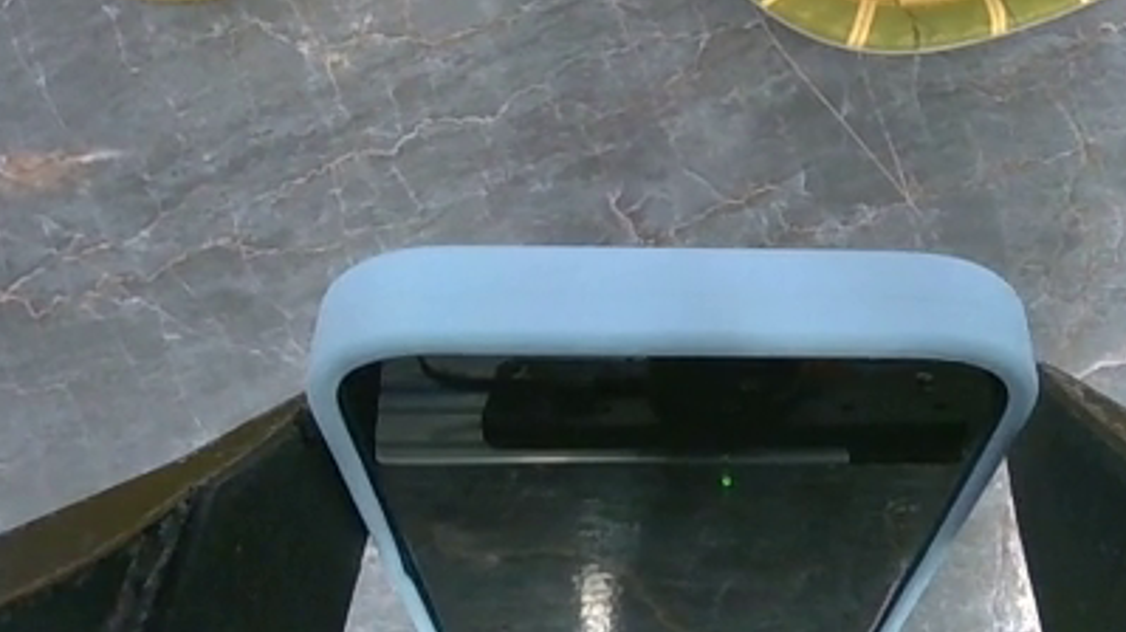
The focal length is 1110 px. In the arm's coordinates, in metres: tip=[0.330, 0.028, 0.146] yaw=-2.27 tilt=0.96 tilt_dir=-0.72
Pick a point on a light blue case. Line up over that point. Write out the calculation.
Light blue case: pixel (421, 303)
Spot straight below the gripper: (692, 391)
Offset right in the image ≈ -0.025 m
Offset up in the image ≈ 0.011 m
Image right, in the arm's axes = (cos(yaw), sin(yaw)) = (cos(-2.27), sin(-2.27)) = (-0.644, -0.765)
Image up, in the arm's axes = (-sin(yaw), cos(yaw)) = (0.765, -0.644)
Move = offset right × image right + offset up × image up = -0.025 × (-0.644, -0.765) + 0.011 × (0.765, -0.644) = (0.025, 0.012) m
Goal = tip + move = (0.330, 0.028) + (0.025, 0.012) = (0.355, 0.040) m
Distance to move = √(0.025² + 0.012²) = 0.028 m
Lined up to begin with (within 0.02 m)? 0.028 ≥ 0.02, so no
